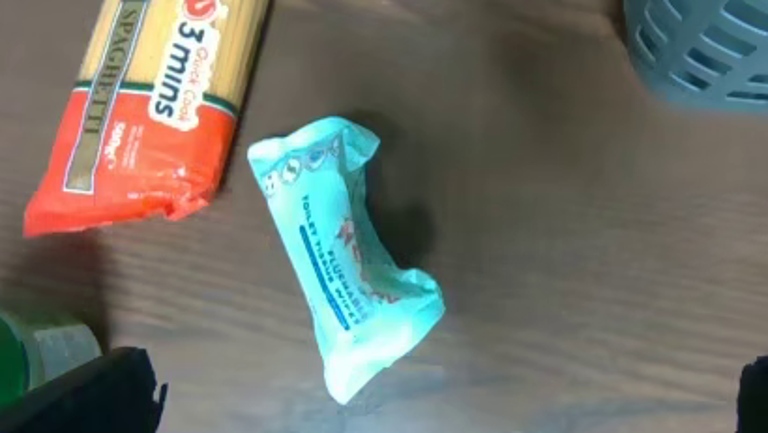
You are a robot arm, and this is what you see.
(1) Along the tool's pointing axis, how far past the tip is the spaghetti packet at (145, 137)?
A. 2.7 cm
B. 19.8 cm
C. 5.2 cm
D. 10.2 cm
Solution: B. 19.8 cm
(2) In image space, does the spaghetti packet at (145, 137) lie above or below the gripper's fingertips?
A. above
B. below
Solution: A. above
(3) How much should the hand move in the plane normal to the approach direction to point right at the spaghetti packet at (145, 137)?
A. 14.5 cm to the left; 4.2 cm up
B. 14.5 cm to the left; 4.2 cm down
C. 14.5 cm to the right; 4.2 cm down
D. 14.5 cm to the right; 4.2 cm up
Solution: B. 14.5 cm to the left; 4.2 cm down
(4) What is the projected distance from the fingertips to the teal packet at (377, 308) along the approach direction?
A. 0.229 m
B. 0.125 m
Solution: B. 0.125 m
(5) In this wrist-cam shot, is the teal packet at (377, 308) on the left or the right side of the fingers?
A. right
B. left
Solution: B. left
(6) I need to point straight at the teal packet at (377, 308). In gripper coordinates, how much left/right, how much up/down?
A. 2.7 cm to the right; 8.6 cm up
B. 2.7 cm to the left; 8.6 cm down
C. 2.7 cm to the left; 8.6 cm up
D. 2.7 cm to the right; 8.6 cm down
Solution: B. 2.7 cm to the left; 8.6 cm down
